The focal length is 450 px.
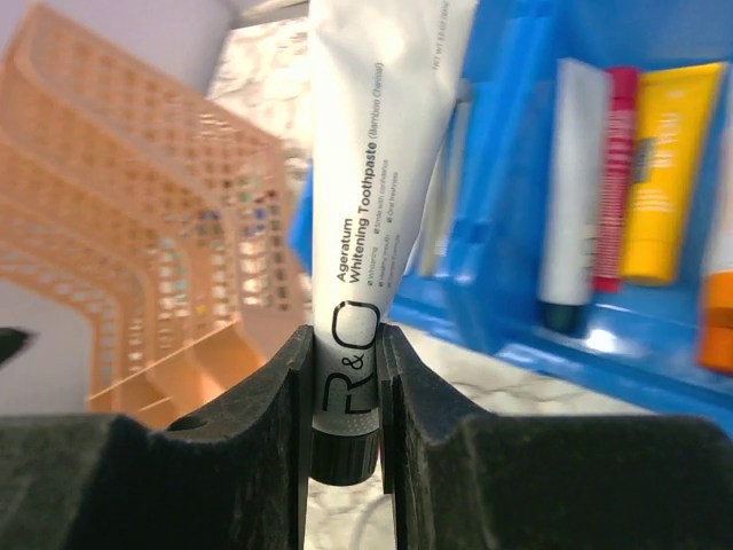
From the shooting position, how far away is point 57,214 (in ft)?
1.579

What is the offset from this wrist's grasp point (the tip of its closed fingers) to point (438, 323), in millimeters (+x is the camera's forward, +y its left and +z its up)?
(173, -56, -15)

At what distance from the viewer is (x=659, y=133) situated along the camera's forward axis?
0.284 m

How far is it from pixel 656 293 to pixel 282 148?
445 millimetres

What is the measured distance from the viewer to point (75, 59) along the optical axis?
1.257 feet

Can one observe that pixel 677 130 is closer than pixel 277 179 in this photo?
Yes

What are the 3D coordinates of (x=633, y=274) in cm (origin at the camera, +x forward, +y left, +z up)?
(27.0, -16.0, 0.2)

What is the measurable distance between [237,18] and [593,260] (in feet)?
2.392

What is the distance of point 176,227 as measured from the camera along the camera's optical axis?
1.641ft

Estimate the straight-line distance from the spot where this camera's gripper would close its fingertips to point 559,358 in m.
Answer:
0.166

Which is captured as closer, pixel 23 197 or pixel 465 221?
pixel 465 221

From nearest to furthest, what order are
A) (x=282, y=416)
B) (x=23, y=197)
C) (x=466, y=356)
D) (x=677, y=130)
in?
(x=282, y=416) < (x=677, y=130) < (x=466, y=356) < (x=23, y=197)

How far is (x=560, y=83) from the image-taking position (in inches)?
10.73

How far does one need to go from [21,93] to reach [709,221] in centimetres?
57.0

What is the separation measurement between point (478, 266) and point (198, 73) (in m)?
0.696

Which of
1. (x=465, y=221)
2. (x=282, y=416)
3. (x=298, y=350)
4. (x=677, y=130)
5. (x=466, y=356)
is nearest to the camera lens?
(x=282, y=416)

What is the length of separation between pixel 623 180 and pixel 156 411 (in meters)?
0.537

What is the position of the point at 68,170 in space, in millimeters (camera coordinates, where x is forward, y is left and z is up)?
(424, 286, 102)

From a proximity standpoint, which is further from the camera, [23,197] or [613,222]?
[23,197]

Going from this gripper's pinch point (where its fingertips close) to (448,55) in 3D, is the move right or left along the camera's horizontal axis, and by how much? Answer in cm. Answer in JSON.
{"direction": "right", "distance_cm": 2.9}

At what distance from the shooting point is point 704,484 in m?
0.031

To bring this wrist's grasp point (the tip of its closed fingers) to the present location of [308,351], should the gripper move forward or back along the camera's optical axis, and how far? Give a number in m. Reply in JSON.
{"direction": "back", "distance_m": 0.032}

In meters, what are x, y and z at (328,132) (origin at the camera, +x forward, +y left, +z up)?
(0.128, 0.012, 0.041)

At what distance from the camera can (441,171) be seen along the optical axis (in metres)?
0.402

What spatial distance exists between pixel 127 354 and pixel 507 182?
1.693ft

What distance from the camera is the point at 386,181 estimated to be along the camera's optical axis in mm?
127

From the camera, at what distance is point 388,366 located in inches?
4.09
